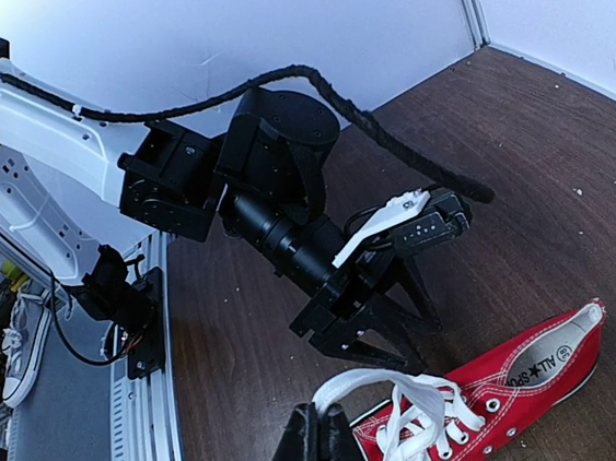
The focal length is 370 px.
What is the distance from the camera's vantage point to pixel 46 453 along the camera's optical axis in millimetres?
438

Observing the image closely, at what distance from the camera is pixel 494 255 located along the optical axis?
13.42 inches

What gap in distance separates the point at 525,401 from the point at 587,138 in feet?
1.125

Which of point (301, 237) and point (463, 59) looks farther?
point (463, 59)

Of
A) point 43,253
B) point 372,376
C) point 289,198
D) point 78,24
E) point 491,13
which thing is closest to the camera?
point 372,376

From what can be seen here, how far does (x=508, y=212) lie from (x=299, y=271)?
24.3 centimetres

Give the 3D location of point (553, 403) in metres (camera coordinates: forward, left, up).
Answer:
(0.205, -0.174, -0.125)

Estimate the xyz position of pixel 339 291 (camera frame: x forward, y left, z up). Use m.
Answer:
(0.237, -0.020, -0.039)

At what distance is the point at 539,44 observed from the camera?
1.574 feet

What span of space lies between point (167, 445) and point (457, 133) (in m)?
0.549

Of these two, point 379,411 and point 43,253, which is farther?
point 43,253

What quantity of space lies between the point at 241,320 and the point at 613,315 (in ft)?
1.327

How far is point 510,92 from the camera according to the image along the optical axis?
0.475 meters

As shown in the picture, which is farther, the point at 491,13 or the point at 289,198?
the point at 491,13

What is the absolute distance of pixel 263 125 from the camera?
0.732 feet

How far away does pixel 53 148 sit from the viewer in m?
0.240

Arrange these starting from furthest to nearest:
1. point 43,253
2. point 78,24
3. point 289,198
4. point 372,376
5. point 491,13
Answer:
point 491,13, point 78,24, point 43,253, point 289,198, point 372,376

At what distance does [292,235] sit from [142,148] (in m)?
0.132

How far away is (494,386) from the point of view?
206 mm

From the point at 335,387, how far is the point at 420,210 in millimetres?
155

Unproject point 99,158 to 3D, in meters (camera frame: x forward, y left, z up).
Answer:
(0.242, 0.155, 0.052)

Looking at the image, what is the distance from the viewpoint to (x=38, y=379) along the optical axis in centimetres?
58.2

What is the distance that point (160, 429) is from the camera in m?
0.389
